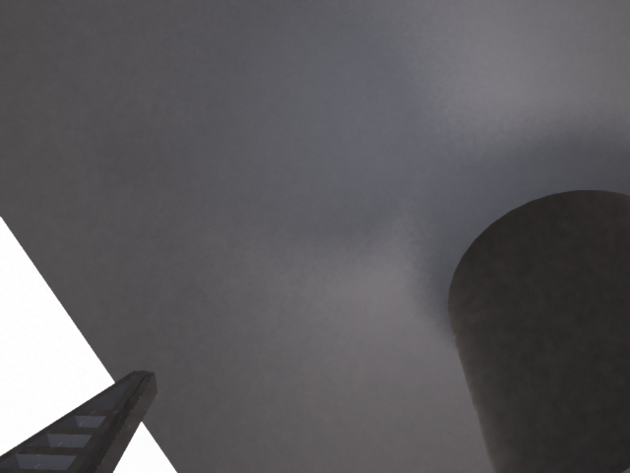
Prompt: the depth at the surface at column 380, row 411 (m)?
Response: 0.204 m

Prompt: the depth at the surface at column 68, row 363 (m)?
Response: 0.214 m

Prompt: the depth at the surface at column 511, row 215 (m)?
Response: 0.160 m

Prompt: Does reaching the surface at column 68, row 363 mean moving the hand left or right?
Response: left

